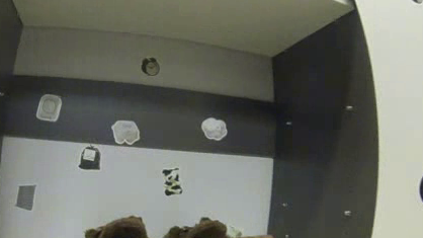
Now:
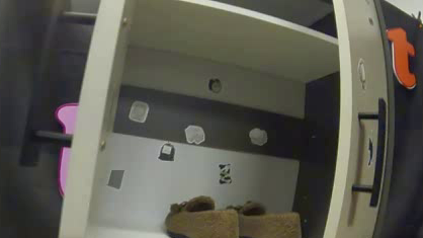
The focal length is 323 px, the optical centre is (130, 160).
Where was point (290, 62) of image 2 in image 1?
[251, 27]
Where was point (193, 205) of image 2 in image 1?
[112, 232]
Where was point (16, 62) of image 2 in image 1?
out of view
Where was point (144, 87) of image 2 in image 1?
[54, 76]
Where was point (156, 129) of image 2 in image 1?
[74, 128]
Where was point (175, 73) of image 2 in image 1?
[94, 54]
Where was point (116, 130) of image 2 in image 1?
[19, 132]
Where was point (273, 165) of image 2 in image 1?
[237, 167]
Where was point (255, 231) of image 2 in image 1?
out of view
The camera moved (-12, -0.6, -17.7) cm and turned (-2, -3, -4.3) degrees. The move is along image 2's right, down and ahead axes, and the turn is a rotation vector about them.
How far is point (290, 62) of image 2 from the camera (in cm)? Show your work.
Same point in image 1: (251, 27)
Lens distortion: too large to triangulate
Depth by eye ~ 62.0 cm
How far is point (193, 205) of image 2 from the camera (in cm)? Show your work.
Same point in image 1: (112, 232)
Lens distortion: too large to triangulate
Depth by eye ~ 56.1 cm
